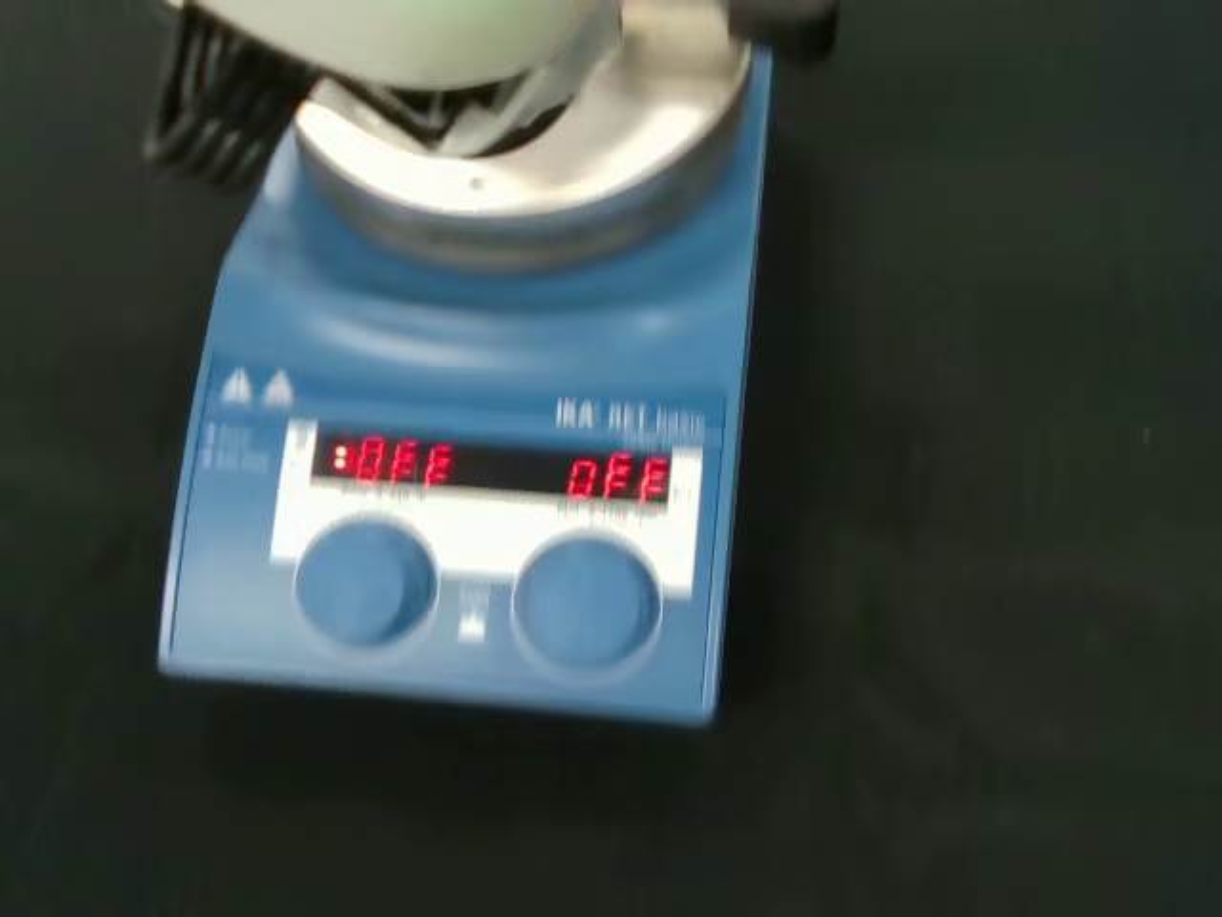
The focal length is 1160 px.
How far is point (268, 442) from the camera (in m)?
0.344
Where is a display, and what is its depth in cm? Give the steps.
Position in the image: (346, 457)
Edge pixels: (316, 455), (668, 480)
Apparent size = √((668 - 316)² + (480 - 455)²) = 353 px
Physical size ≈ 10.3 cm
Distance = focal length × physical size / apparent size = 1160 × 10.3 / 353 = 33.8 cm
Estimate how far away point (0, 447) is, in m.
0.394
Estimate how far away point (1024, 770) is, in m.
0.334
